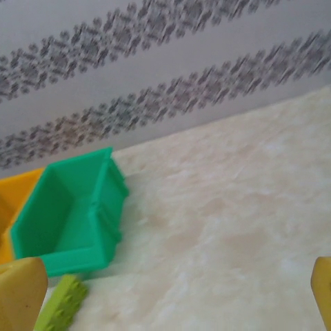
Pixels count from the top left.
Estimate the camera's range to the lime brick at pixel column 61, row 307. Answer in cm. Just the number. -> 30.1
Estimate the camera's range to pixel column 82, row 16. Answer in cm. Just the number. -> 42.4
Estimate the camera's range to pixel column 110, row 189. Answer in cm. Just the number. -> 39.0
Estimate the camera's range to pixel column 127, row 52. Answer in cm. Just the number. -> 45.9
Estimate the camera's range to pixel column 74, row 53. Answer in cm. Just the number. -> 46.0
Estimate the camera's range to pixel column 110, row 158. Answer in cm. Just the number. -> 41.1
